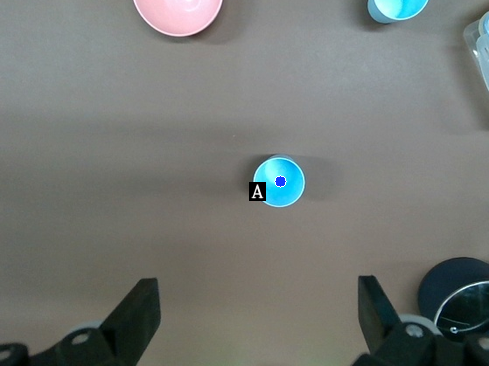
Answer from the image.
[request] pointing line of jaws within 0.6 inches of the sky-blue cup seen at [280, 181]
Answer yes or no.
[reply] No.
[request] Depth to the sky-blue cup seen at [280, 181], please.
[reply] I'd estimate 23.2 inches.
